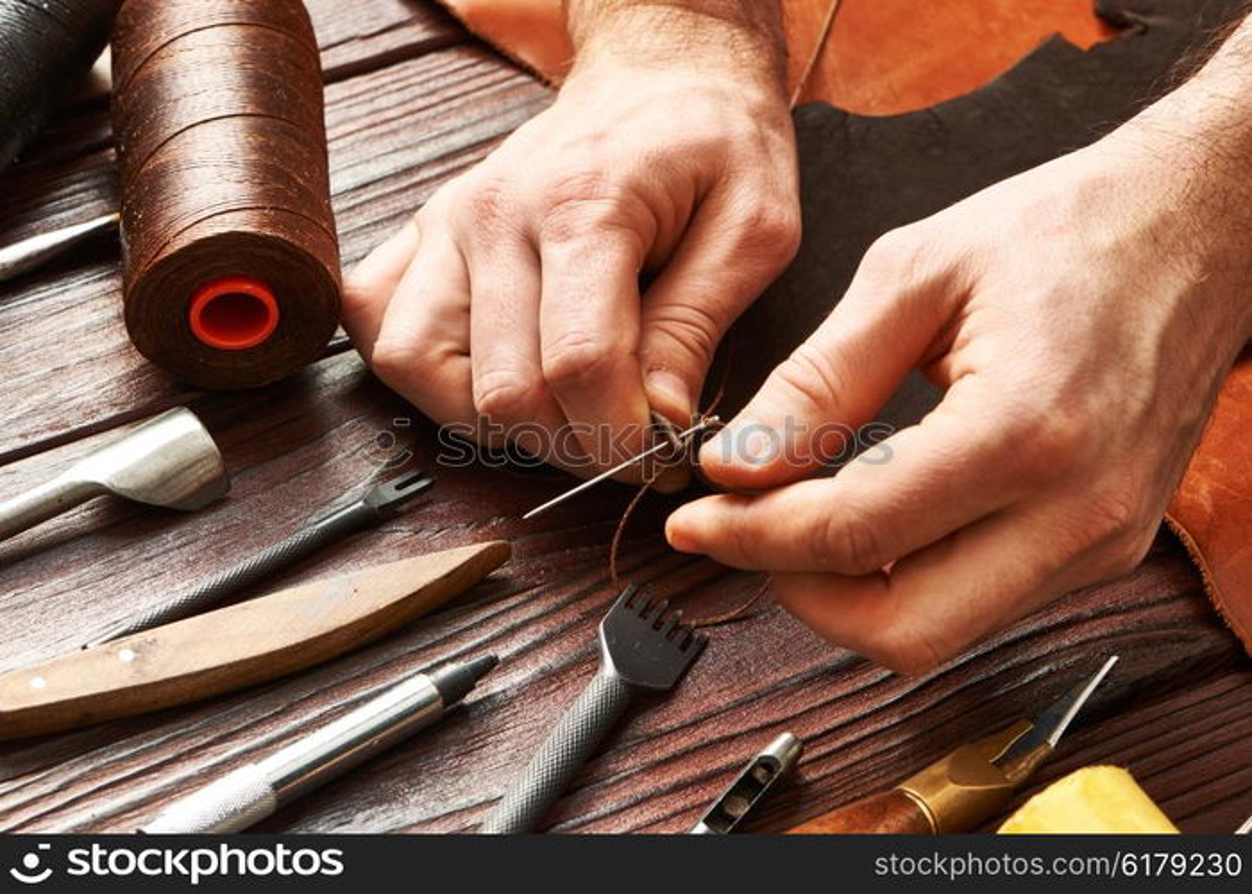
**Question:** Depth reading at point (678,392) in centimetres?
**Answer:** 49.9 centimetres

**Question:** What is the true 3D distance from the metal punch tool @ (281,553) to the fork-shaped tool @ (601,703) in centimetres?
**Answer:** 8.1 centimetres

**Question:** How much distance lies between the wooden handle tool @ (963,776) and the sewing needle @ (621,467), point to point in centimetres?
**Answer:** 10.2 centimetres

